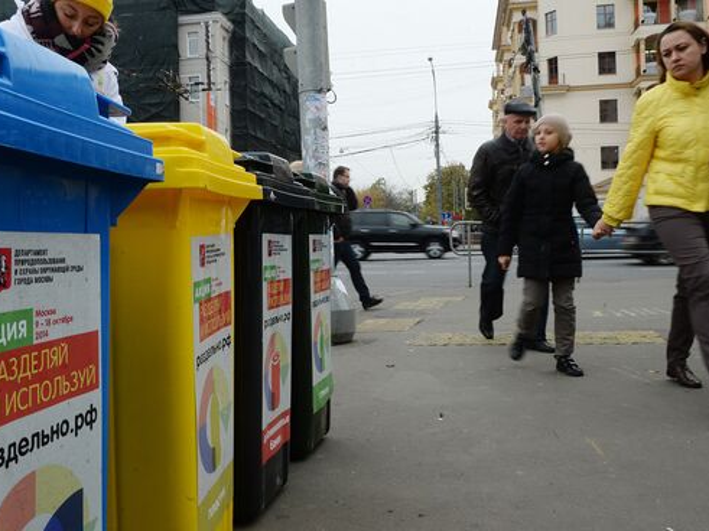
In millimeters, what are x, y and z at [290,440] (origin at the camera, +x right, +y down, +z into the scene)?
(-289, 798, 3642)

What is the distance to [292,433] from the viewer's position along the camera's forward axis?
142 inches

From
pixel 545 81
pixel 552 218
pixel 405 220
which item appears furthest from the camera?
pixel 545 81

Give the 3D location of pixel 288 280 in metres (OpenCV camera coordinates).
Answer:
(-0.28, 0.06, 3.32)

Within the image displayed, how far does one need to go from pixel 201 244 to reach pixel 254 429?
0.84m

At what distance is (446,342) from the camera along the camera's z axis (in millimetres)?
6761

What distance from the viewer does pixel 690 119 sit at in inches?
170

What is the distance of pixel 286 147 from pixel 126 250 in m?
51.9

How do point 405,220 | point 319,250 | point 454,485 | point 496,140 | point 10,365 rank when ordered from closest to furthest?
point 10,365 < point 454,485 < point 319,250 < point 496,140 < point 405,220

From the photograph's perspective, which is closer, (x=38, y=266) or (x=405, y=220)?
(x=38, y=266)

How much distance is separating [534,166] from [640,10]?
183 ft

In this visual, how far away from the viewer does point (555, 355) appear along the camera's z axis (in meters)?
5.46

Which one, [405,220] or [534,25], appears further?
[534,25]

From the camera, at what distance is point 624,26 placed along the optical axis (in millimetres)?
56862

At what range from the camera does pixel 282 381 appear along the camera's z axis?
10.7ft

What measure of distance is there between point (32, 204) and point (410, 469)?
2.26 meters

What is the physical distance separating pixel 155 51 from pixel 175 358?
47.2 metres

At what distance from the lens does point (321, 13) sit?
7819 mm

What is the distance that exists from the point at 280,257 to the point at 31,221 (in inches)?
65.1

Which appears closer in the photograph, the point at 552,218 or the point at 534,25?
the point at 552,218

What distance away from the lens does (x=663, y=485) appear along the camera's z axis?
3.14 m

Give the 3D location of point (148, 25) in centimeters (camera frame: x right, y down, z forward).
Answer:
(-1203, -1400, 4642)

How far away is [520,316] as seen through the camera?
5.55 m
